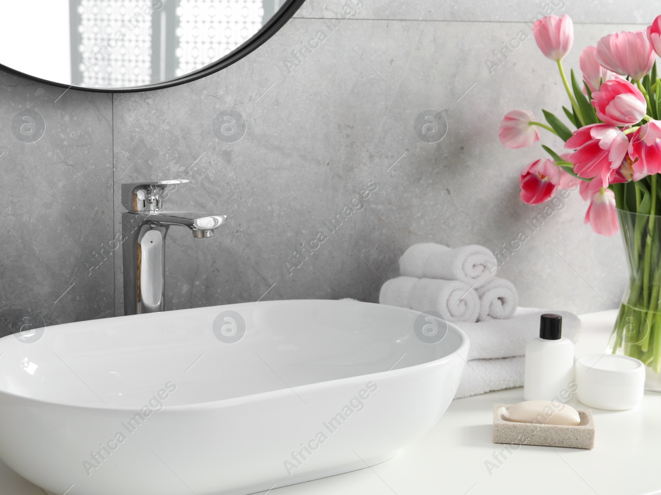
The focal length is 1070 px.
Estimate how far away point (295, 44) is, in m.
1.49
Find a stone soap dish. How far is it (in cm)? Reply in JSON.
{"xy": [543, 430], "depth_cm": 125.6}
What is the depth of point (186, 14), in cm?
140.6
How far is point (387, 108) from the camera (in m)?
1.57
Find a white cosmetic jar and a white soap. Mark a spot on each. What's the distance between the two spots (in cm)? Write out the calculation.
White cosmetic jar: at (609, 381), depth ≈ 137.2 cm
White soap: at (543, 413), depth ≈ 127.7 cm
Difference across the image ≈ 10.7 cm
Depth difference = 137.2 - 127.7 = 9.5 cm
Distance = sqrt(difference across the image^2 + depth difference^2) = sqrt(10.7^2 + 9.5^2) = 14.3 cm
